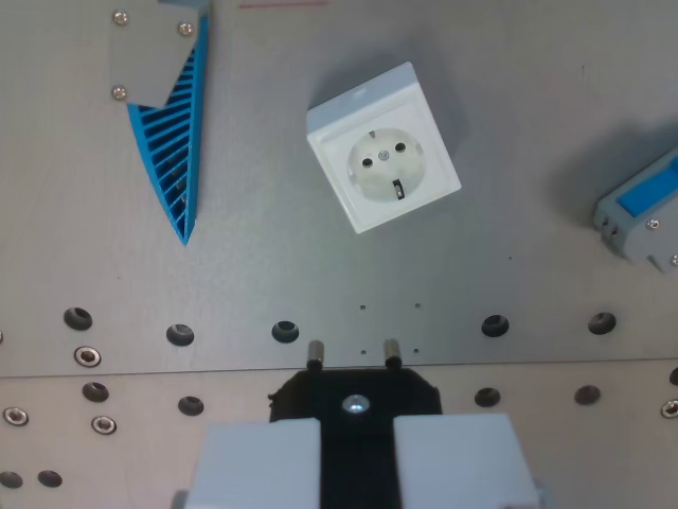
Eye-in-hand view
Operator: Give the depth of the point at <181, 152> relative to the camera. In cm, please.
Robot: 34.6
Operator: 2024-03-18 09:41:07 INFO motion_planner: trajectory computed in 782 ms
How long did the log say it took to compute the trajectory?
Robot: The log says it took 782 ms.
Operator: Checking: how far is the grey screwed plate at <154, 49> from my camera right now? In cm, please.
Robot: 30.8
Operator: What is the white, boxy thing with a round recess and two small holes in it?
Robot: A power socket
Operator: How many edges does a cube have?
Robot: A cube has 12 edges.
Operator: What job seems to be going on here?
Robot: A gripper seems to be getting ready to pick up or handle something on the metal surface.
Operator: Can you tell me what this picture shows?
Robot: A gripper points toward a metal surface with round holes, where a white power socket lies between a blue ribbed piece and a grey and blue part.
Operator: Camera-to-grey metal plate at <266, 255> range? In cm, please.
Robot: 40.3
